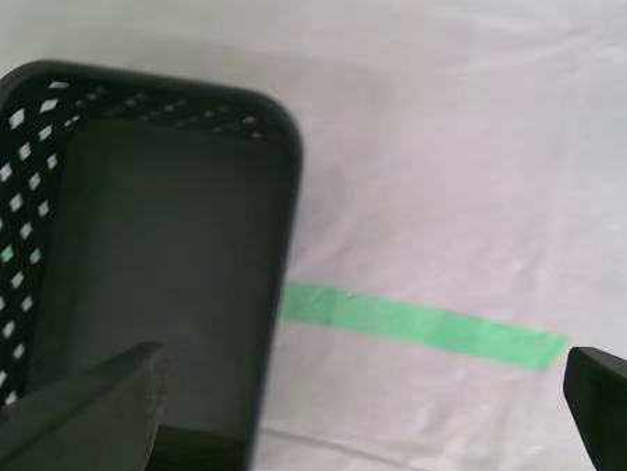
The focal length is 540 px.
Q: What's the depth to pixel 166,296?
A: approx. 276 mm
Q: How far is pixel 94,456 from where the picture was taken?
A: approx. 76 mm
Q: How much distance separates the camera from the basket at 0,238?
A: approx. 243 mm
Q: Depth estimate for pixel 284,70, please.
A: approx. 283 mm
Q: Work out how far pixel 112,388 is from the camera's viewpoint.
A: approx. 82 mm
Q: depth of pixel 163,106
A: approx. 254 mm
